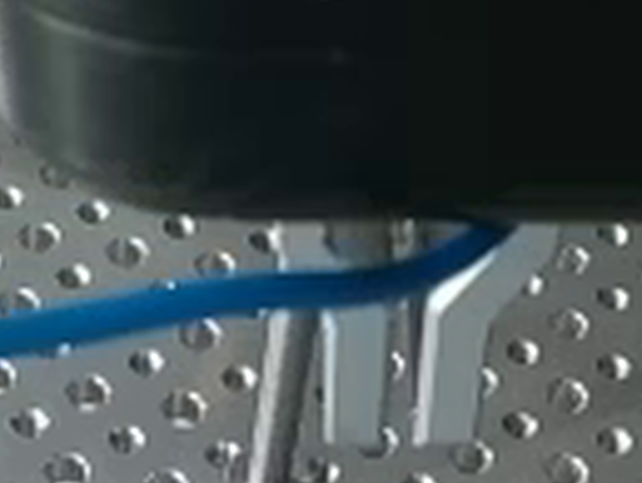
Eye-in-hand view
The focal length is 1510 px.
From where this photo was taken, how far away is the spot at pixel [525, 385] in inches?
Answer: 12.7 in or so.
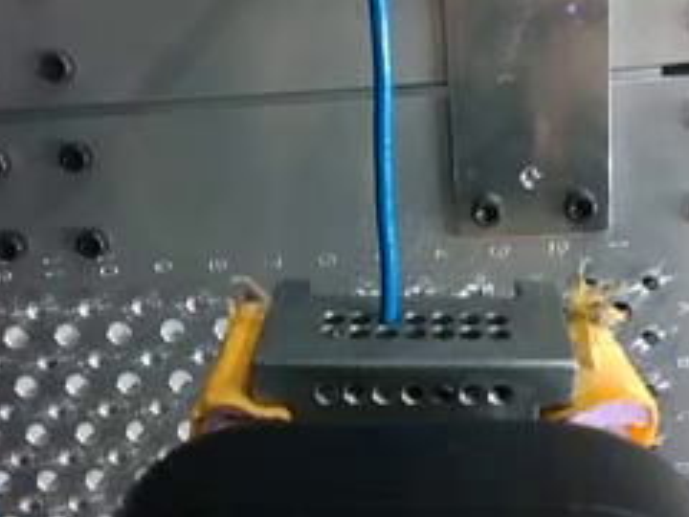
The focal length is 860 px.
From where this photo was taken, how far away is the spot at pixel [541, 90] in inches?
Answer: 10.7 in or so.
